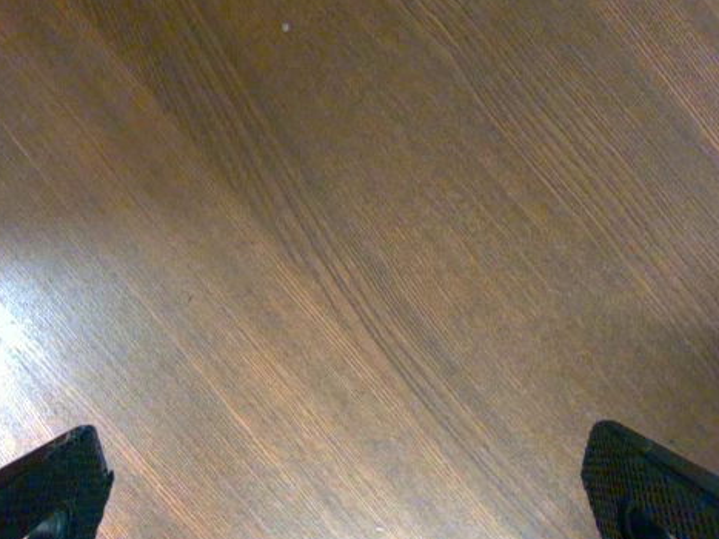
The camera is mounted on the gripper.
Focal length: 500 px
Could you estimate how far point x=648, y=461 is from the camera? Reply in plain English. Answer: Maybe 7.7 centimetres.
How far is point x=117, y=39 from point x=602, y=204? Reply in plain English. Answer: 36.0 centimetres
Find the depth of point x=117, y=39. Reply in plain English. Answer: Estimated at 35.1 centimetres.
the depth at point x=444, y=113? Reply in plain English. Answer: Somewhere near 34.8 centimetres.
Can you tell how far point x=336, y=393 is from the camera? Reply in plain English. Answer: It's about 34.6 centimetres away.
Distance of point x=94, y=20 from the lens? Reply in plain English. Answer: That's 35.2 centimetres.
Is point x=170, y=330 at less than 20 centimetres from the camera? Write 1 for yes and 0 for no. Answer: 0
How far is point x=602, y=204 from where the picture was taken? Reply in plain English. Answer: Looks like 34.6 centimetres.
